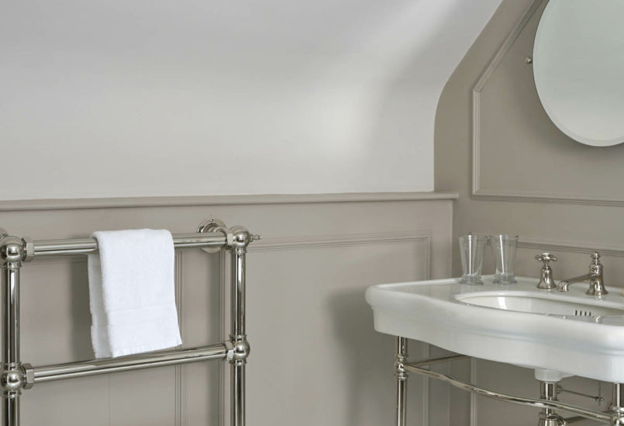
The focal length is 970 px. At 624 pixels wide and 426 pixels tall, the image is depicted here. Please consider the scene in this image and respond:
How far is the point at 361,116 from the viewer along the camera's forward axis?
2.91m

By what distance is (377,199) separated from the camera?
2851mm

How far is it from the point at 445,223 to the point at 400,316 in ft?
2.20

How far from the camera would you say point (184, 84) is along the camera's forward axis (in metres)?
2.51

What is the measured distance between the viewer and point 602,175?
8.44 ft

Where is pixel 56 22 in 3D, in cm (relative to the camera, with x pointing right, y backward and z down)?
(-57, -220, -42)

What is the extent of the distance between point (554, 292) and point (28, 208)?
130 cm

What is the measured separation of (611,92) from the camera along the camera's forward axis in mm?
2480

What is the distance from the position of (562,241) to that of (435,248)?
0.47 meters

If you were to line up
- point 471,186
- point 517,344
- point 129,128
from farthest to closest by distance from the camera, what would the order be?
point 471,186 → point 129,128 → point 517,344

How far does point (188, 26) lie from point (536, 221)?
1114 millimetres

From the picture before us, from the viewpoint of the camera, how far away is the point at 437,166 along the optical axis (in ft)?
10.1

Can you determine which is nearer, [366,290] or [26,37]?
[26,37]

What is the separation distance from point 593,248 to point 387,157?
0.70m

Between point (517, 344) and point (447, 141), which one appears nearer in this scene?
point (517, 344)

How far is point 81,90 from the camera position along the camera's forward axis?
2.35m

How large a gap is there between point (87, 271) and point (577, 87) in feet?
4.39

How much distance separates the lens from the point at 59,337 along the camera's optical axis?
7.54ft

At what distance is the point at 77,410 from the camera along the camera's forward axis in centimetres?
232

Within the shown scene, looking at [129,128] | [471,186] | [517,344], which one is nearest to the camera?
[517,344]

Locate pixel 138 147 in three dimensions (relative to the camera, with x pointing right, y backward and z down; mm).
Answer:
(-440, -2479, -163)

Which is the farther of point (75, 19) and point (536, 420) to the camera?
point (536, 420)

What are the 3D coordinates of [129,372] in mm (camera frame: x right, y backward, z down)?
(-459, -2407, 401)
